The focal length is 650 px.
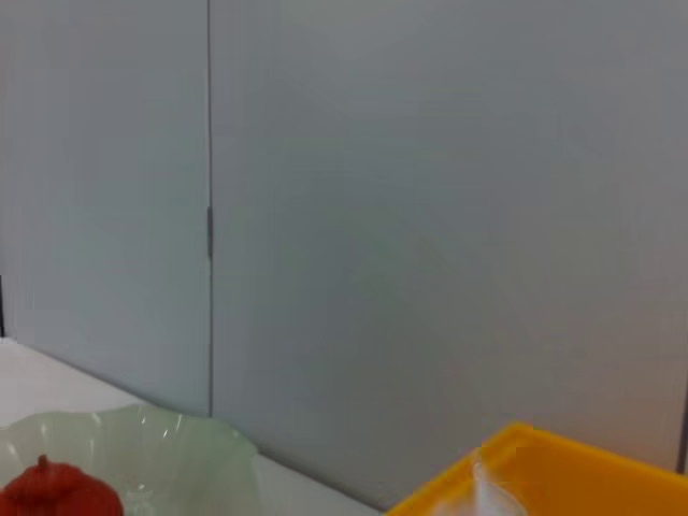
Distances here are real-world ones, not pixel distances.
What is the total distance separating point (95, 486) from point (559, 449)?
272 mm

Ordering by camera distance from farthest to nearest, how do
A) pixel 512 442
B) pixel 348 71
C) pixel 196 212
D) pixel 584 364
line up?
pixel 196 212 → pixel 348 71 → pixel 584 364 → pixel 512 442

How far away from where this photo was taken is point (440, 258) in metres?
0.447

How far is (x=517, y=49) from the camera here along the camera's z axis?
0.396m

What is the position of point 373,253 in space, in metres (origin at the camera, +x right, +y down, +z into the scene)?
(0.017, -0.005, 0.481)

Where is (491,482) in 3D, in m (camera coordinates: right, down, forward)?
(0.067, 0.107, 0.315)

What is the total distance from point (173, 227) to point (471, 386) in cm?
32.7

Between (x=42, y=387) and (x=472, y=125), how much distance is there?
53.9cm

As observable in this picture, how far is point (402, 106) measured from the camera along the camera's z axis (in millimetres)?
450

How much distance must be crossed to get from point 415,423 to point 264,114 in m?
0.270

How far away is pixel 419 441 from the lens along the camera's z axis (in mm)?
477

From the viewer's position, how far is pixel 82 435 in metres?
0.498

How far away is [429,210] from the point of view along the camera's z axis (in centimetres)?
44.7

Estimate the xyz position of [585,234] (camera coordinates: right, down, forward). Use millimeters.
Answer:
(138, -14, 385)

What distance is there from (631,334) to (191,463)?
0.320 metres

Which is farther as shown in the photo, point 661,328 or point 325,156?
point 325,156

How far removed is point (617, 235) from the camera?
0.374 meters

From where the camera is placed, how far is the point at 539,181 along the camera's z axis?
39.8cm

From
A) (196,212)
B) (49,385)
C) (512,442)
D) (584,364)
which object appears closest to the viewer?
(512,442)

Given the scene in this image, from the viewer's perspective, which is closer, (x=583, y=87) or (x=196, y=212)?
(x=583, y=87)

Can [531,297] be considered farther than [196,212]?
No

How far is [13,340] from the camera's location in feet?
2.772

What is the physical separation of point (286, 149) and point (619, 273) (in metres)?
0.269
